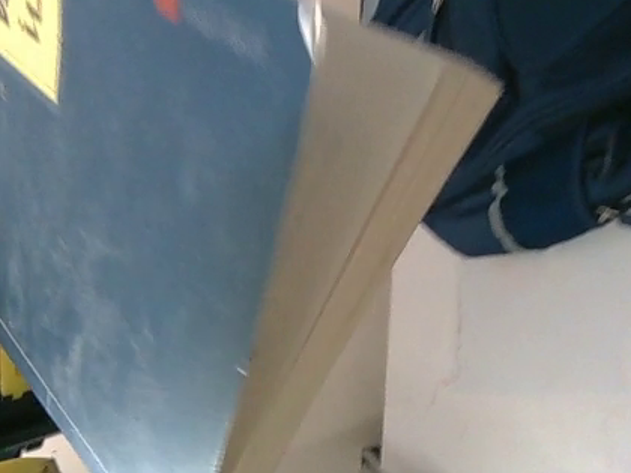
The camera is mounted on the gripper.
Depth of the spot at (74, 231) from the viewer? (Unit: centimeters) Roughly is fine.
Close to 14cm.
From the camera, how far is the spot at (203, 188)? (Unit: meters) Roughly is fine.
That's 0.10m.
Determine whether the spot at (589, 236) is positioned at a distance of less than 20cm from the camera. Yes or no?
no
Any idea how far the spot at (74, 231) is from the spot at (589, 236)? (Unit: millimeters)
Roughly 309mm.
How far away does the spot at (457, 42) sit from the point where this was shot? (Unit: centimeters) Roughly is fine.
The spot at (457, 42) sits about 38cm away.
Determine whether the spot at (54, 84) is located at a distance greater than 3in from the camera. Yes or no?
yes
